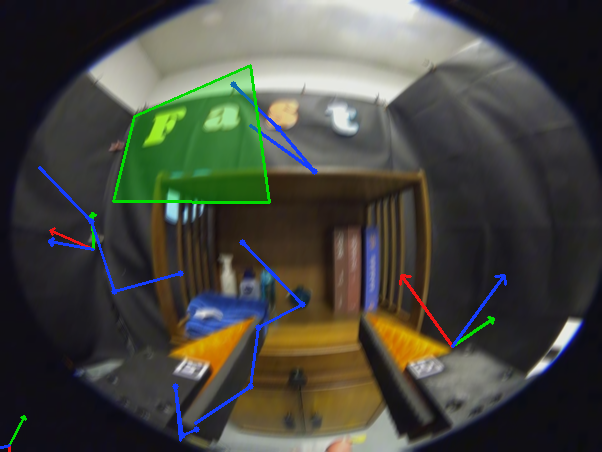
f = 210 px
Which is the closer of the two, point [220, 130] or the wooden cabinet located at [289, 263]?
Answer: The wooden cabinet located at [289, 263]
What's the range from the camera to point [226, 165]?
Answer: Around 105.3 centimeters
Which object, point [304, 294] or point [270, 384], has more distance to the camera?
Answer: Point [304, 294]
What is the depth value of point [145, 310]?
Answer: Around 86.3 centimeters
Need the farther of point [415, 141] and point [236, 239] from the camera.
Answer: Point [415, 141]
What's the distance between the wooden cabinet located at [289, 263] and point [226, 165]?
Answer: Around 75.7 centimeters
